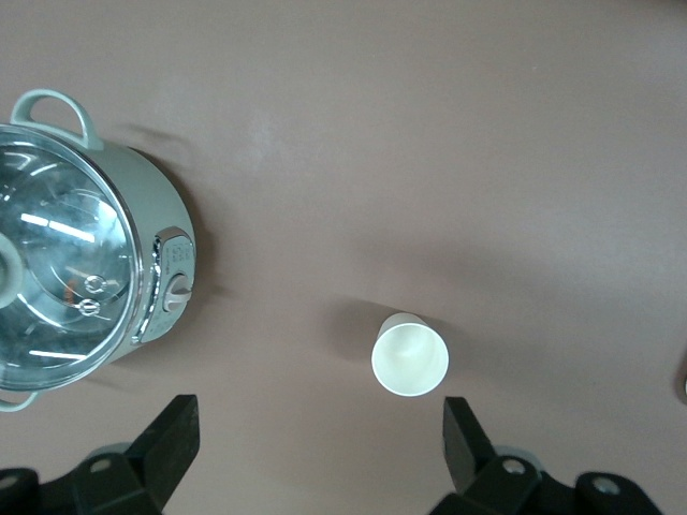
1. distance camera the grey-green lidded cooking pot at [87, 246]
Answer in centimeters.
44.0
2. Camera distance of the point at [192, 79] in centimeters?
46.9
3. Quick one: depth of the point at [300, 34] in centimeters?
45.7
4. Looking from the camera, how much further away is the point at [259, 334] than the point at [78, 348] in centimeters?
10.0
5. What's the camera depth reading for the point at [266, 138] in centimeters?
47.5
6. Estimate the distance between the camera and the point at [346, 251]. Answer in centimeters.
49.0
